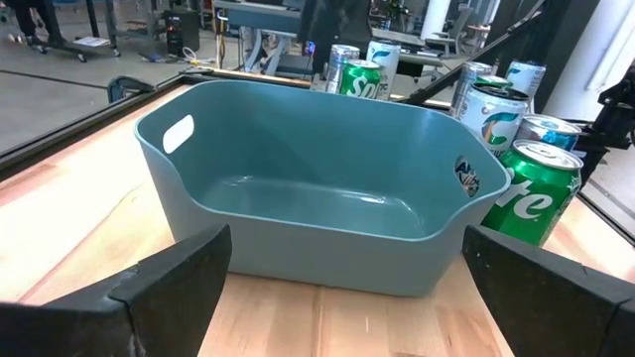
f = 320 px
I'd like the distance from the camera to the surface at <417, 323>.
243 mm
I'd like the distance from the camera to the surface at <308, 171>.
391 mm
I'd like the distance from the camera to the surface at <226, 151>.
373 mm
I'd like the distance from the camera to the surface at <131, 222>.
295 mm
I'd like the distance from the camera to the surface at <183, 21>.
3666 mm
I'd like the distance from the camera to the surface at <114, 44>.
3647 mm
